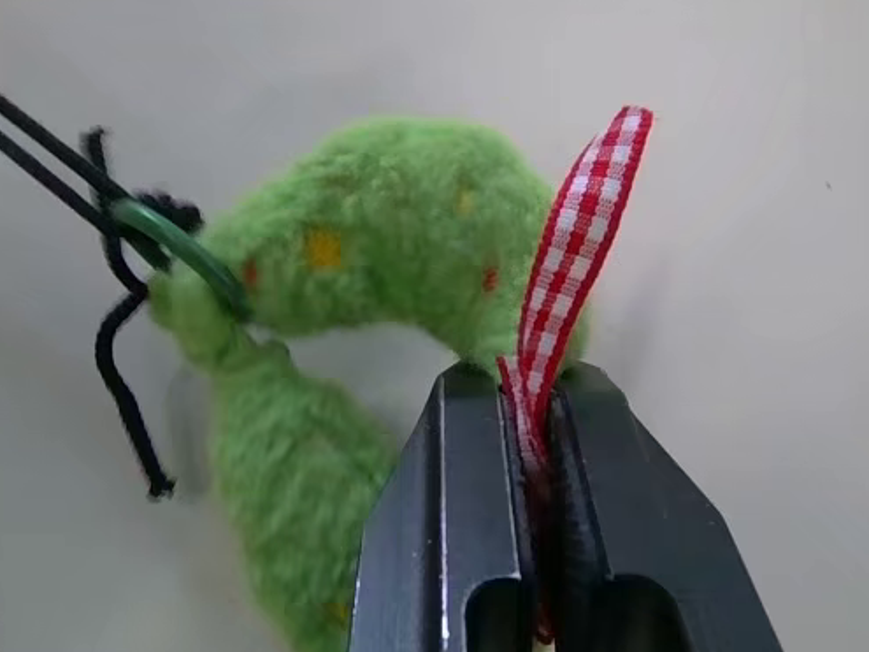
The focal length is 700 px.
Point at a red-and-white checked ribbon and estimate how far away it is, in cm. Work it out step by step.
Location: (587, 210)
Opposite edges: (518, 438), (607, 128)
Span in the image = √((607 - 518)² + (438 - 128)²) = 323 px
Actual span ≈ 3.6 cm
Distance = focal length · actual span / span in the image = 700 · 3.6 / 323 = 7.8 cm
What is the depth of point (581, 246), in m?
0.07
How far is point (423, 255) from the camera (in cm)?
9.3
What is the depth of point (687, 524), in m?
0.06
